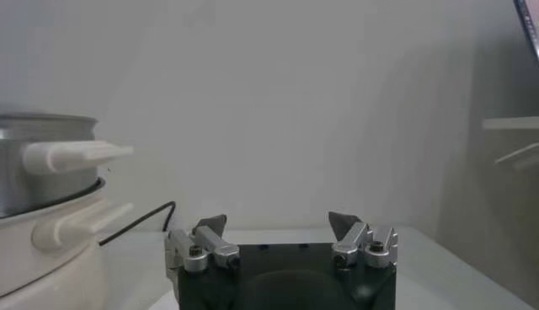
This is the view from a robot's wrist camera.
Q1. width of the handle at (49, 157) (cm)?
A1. I'd put it at 2.3 cm.

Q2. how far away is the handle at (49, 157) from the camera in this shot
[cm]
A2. The handle at (49, 157) sits about 20.2 cm away.

